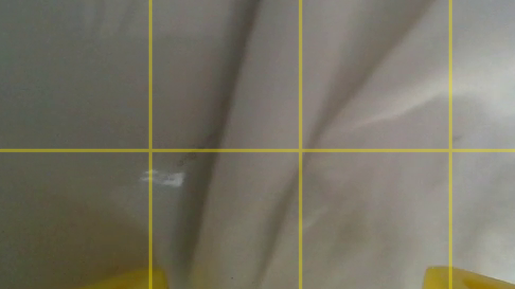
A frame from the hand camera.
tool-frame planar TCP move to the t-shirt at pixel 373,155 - 2.0 cm right, 1.9 cm up
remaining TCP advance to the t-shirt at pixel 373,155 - 2.7 cm
